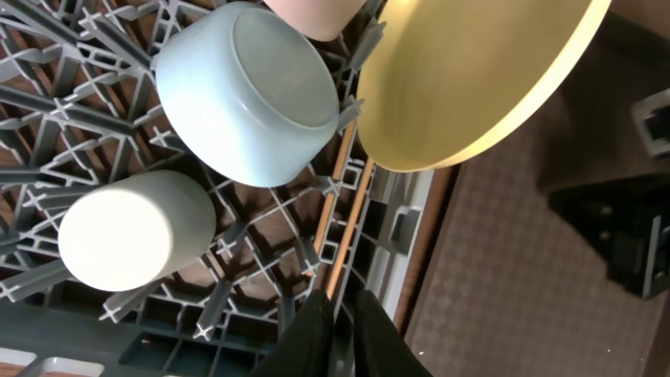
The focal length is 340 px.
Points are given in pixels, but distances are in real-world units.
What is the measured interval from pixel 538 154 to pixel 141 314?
38.9cm

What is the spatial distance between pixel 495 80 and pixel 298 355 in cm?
15.8

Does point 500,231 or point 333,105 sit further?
point 500,231

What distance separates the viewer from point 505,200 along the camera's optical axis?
334 millimetres

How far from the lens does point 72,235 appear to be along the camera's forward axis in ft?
0.58

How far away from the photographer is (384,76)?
268 mm

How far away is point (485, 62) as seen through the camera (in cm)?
18.3

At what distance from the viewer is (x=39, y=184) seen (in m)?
0.26

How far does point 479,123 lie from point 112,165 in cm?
27.5

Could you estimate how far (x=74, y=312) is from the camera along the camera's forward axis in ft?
0.87

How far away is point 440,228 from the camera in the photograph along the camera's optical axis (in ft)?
1.06

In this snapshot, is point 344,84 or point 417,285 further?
point 417,285

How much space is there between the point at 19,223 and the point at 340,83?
27.2 cm

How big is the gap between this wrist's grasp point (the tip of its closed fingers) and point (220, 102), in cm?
12.7

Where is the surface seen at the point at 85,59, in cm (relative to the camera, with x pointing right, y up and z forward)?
(-19.5, 10.0, 26.0)

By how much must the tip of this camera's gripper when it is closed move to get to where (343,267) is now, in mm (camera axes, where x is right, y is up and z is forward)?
(7, -35, 203)

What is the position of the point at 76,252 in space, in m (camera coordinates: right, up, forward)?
(-0.138, -0.034, 0.178)

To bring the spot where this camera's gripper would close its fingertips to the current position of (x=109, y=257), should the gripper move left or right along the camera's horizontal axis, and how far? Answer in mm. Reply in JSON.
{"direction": "left", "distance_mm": 122}

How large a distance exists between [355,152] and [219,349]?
0.20 meters

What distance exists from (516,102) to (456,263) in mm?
219

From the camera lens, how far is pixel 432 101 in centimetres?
21.8

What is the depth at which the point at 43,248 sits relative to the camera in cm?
25.8

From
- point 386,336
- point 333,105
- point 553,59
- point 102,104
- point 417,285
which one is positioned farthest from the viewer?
point 417,285

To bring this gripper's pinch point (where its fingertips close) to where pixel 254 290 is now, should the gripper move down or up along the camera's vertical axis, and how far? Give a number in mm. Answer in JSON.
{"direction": "down", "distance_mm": 55}

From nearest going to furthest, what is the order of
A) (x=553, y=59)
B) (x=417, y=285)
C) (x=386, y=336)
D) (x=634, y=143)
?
(x=386, y=336) → (x=553, y=59) → (x=417, y=285) → (x=634, y=143)

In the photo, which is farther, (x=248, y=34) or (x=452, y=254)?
(x=452, y=254)

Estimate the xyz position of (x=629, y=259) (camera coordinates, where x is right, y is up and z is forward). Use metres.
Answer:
(0.192, -0.046, 0.221)
